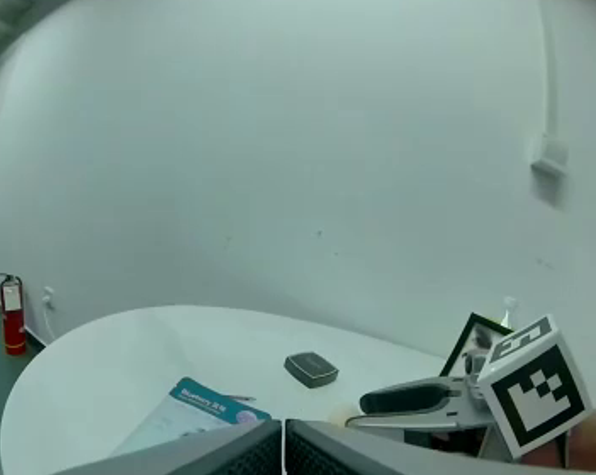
**Distance of the spot at pixel (x=461, y=290) from the lens?**
58 centimetres

**Depth ordering question: the spot at pixel (x=121, y=284) in front of the spot at pixel (x=48, y=333) relative to the camera?**
yes

**How distant is the spot at pixel (x=461, y=290) from the spot at pixel (x=185, y=106)?**
96 centimetres

**Report the depth value at the spot at pixel (x=454, y=418).**
15 centimetres

**Seen from the camera, which is farther off, the spot at pixel (x=185, y=106) or the spot at pixel (x=338, y=385)?**
the spot at pixel (x=185, y=106)

**Depth to the spot at pixel (x=218, y=211), please.**
73 centimetres

**What's the as-the-crow-flies distance from the spot at pixel (x=121, y=284) to the spot at pixel (x=218, y=211)?**
49 centimetres

